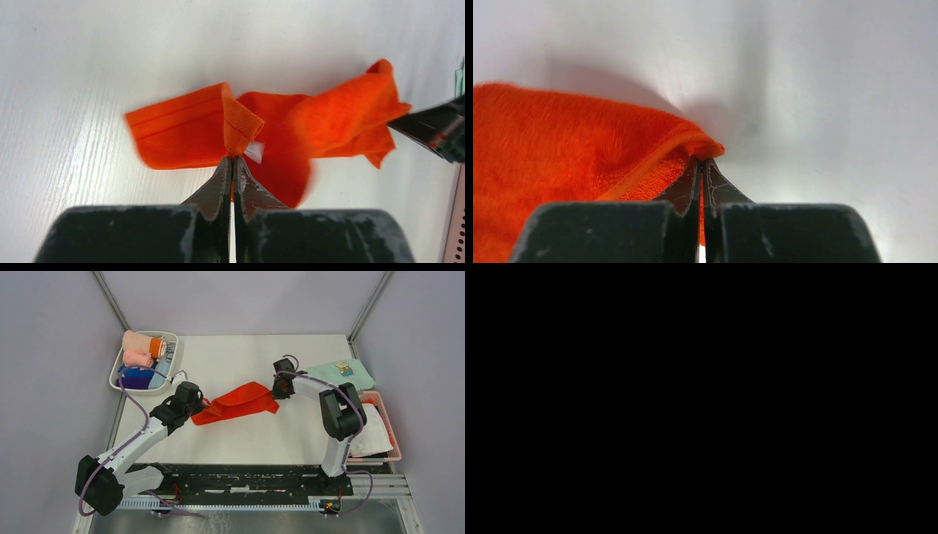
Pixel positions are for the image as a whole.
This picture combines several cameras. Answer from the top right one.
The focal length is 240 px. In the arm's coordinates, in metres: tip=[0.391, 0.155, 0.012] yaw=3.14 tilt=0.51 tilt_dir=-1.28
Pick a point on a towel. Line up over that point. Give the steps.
Towel: at (555, 147)
Spot straight below the gripper: (703, 154)
Offset right in the picture ≈ -0.093 m
Offset up in the picture ≈ 0.006 m
Picture right, in the arm's axes = (cos(yaw), sin(yaw)) = (cos(3.14), sin(3.14)) = (-1.000, 0.002)
Picture up, in the arm's axes = (-sin(yaw), cos(yaw)) = (-0.002, -1.000)
Move = offset right × picture right + offset up × picture up = -0.093 × (-1.000, 0.002) + 0.006 × (-0.002, -1.000) = (0.093, -0.006) m
New position = tip + move = (0.391, 0.155) + (0.093, -0.006) = (0.484, 0.149) m
Distance to move = √(0.093² + (-0.006)²) = 0.093 m
Lined up before moving (within 0.02 m)? 0.093 ≥ 0.02, so no
